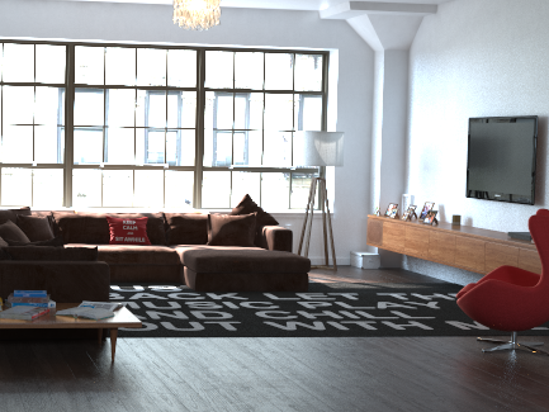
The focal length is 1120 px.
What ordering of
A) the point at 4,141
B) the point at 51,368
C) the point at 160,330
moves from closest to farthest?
the point at 51,368 < the point at 160,330 < the point at 4,141

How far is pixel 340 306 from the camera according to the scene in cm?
1013

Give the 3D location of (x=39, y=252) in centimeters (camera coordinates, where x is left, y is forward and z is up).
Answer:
(170, 802, -34)

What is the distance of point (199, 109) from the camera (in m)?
13.3

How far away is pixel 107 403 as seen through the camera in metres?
6.08

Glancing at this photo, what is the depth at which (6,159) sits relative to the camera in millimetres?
12715

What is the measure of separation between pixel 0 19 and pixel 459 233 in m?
5.46

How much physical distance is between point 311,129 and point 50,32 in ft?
11.2

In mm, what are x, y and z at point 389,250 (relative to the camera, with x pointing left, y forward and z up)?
(-1254, 12687, -489)

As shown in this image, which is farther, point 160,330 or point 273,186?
point 273,186

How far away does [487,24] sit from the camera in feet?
38.0

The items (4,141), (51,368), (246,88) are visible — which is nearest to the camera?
(51,368)

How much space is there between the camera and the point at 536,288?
317 inches

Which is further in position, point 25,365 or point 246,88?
point 246,88

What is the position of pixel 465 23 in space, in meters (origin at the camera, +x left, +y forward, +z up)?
(-1.97, 12.04, 1.90)

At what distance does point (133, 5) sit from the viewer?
12706 millimetres

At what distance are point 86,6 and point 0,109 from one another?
154 centimetres

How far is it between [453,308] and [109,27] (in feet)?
16.7

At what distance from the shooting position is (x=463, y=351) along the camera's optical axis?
8176mm

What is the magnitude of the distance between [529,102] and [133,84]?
4639 millimetres

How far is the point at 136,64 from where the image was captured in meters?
13.1

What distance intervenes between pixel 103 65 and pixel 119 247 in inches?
109

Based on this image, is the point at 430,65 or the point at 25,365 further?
the point at 430,65
